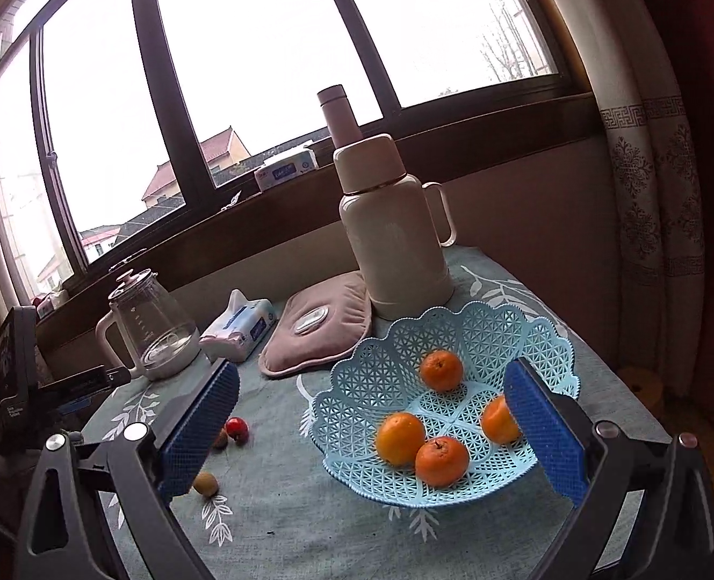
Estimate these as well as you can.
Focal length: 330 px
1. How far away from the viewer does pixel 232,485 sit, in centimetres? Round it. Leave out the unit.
28
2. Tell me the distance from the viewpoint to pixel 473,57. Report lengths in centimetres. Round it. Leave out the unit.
65
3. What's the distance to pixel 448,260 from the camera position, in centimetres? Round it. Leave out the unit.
56
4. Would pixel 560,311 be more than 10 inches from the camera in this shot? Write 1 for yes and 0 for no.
1
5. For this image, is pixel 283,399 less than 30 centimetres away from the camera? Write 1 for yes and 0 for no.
0
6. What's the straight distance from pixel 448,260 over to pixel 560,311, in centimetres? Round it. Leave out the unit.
45
